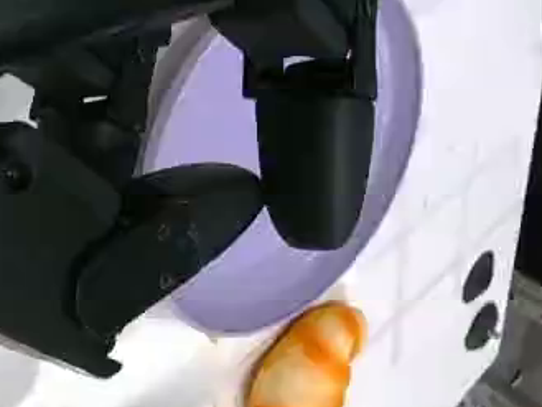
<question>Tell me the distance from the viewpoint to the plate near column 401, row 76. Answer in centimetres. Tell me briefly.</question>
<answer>The plate near column 401, row 76 sits 36.8 cm from the camera.</answer>
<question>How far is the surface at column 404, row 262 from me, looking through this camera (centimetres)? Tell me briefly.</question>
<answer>Along the camera's viewing axis, the surface at column 404, row 262 is 50.9 cm out.</answer>
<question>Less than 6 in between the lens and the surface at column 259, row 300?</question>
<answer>no</answer>
